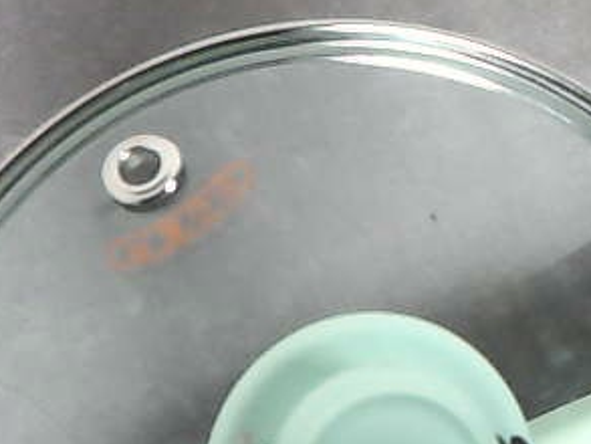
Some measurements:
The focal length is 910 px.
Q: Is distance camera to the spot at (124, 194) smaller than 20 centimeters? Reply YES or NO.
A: YES
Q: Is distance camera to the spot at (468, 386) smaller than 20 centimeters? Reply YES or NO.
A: YES
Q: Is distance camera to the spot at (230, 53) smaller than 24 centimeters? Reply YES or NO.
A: YES
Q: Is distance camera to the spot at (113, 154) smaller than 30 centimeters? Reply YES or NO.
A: YES
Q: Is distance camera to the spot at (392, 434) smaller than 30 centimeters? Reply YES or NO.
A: YES
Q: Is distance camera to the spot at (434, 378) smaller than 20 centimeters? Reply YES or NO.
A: YES
